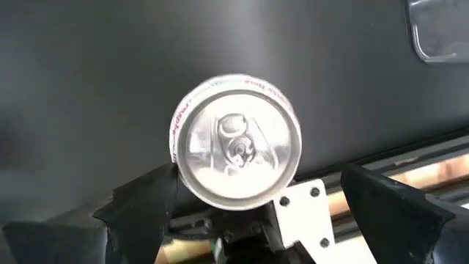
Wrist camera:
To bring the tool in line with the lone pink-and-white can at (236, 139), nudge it left.
